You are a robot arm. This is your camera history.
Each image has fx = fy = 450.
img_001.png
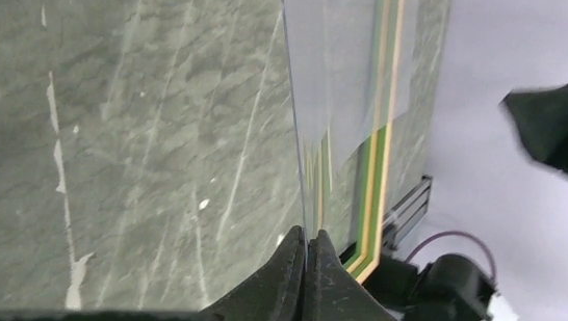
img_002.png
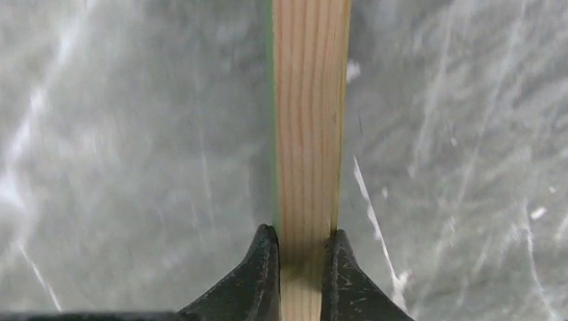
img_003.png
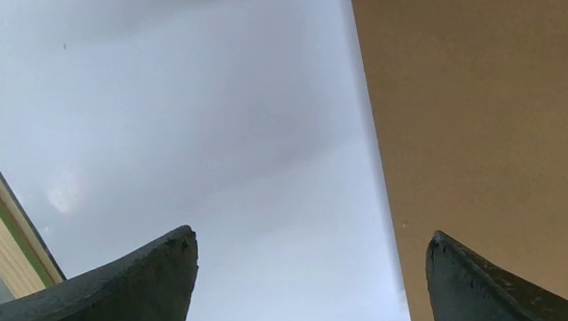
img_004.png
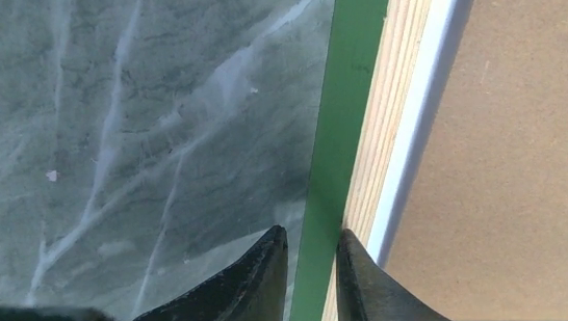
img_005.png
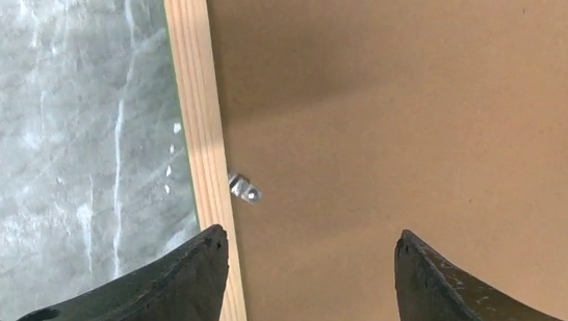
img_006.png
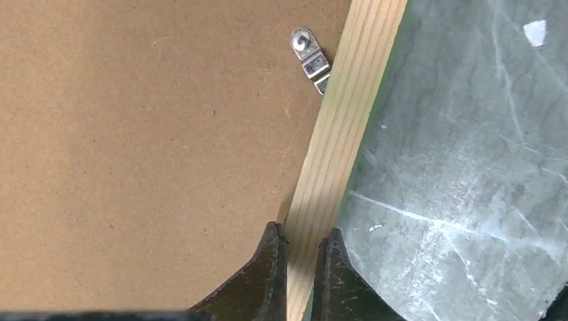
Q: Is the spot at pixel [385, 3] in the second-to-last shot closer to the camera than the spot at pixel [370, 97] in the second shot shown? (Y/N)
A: N.
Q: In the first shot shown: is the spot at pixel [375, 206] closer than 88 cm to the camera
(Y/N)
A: Y.
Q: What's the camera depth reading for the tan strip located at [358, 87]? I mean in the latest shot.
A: 13.5 cm.
